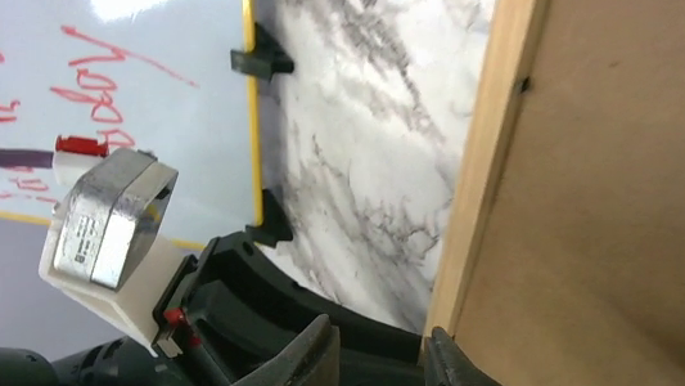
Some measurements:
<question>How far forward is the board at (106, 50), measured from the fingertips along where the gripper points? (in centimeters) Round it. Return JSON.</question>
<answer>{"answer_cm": 26}</answer>
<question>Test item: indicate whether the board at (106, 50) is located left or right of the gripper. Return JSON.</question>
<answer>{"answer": "left"}</answer>
